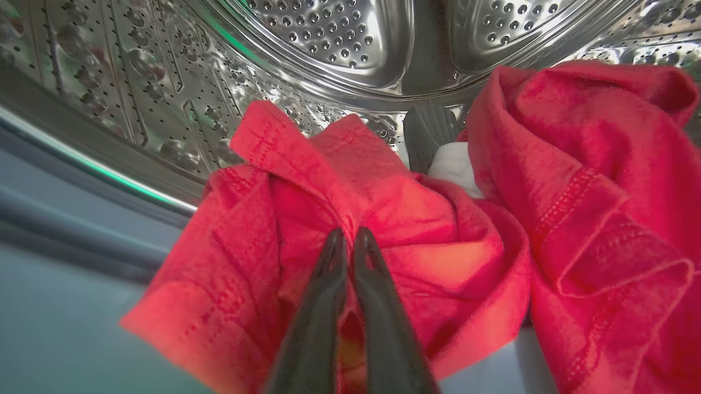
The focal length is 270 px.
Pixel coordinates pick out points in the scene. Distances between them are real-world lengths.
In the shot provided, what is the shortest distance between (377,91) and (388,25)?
0.245 ft

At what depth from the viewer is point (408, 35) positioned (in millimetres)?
311

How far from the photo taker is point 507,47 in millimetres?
305

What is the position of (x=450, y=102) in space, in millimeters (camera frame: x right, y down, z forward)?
(125, -117, 336)

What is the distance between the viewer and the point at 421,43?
1.035ft

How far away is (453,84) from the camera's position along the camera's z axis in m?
0.34

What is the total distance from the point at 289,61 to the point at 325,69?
0.144ft

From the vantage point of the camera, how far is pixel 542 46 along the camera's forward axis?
29.4 cm

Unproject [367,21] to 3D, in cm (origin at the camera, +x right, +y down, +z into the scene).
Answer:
(1.9, -19.6, 30.5)

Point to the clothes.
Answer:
(246, 236)

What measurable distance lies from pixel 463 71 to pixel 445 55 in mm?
30

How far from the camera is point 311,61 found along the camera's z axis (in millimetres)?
339

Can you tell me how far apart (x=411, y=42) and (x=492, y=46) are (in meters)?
0.09

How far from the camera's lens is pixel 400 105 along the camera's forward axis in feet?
1.16

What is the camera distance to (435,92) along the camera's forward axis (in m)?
0.35

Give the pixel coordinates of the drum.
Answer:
(327, 32)
